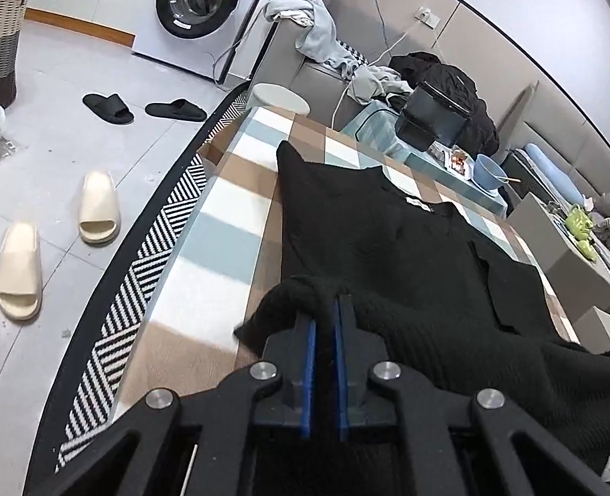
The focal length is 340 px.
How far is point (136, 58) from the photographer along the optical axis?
1543 millimetres

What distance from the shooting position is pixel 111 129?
1051 millimetres

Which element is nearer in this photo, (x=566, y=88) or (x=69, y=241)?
(x=69, y=241)

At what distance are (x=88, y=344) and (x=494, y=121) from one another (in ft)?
10.440

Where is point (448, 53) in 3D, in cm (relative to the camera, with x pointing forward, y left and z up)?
(211.5, -110.9, 149.8)

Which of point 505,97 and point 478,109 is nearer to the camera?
point 478,109

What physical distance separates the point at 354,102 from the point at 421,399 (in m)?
1.690

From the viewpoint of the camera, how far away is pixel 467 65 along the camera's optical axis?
2.173 meters

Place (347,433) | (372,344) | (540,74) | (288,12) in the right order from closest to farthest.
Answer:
(347,433) < (372,344) < (288,12) < (540,74)

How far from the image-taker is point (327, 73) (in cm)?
149.9

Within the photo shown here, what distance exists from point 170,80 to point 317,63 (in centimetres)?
78.8

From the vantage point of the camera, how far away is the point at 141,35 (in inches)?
59.28

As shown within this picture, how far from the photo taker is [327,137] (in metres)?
0.584

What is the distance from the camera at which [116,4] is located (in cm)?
139.2

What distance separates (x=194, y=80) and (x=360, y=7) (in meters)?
1.230

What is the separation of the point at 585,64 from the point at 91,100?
12.816 feet

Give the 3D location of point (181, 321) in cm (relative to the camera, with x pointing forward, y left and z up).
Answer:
(22.4, 8.8, -5.3)

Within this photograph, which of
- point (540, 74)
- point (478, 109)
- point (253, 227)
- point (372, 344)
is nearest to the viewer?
point (372, 344)

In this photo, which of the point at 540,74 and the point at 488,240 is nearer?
the point at 488,240

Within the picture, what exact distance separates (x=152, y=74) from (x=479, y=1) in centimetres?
241.6

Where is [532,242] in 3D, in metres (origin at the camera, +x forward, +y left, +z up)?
(0.961, -0.776, 0.003)

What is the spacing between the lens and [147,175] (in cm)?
98.8

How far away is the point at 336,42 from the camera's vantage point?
153.7cm
